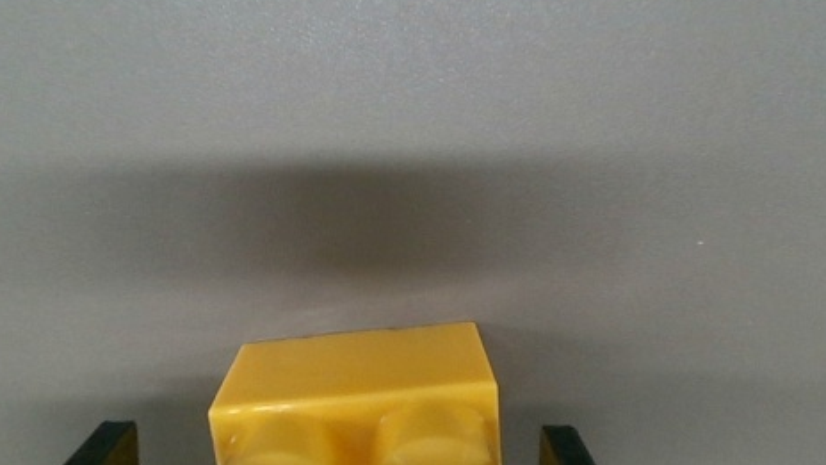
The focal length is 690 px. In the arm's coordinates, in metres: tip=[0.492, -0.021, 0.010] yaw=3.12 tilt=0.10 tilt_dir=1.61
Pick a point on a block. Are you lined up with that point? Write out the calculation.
Block: pixel (353, 449)
Where the gripper would land: (341, 441)
Offset right in the image ≈ 0.003 m
Offset up in the image ≈ 0.006 m
Image right, in the arm's axes = (cos(yaw), sin(yaw)) = (cos(3.12), sin(3.12)) = (-1.000, 0.022)
Image up, in the arm's axes = (-sin(yaw), cos(yaw)) = (-0.022, -1.000)
Move = offset right × image right + offset up × image up = 0.003 × (-1.000, 0.022) + 0.006 × (-0.022, -1.000) = (-0.003, -0.006) m
New position = tip + move = (0.492, -0.021) + (-0.003, -0.006) = (0.489, -0.027) m
Length of the move = √((-0.003)² + (-0.006)²) = 0.007 m
Lined up (within 0.02 m)? 0.007 < 0.02, so yes
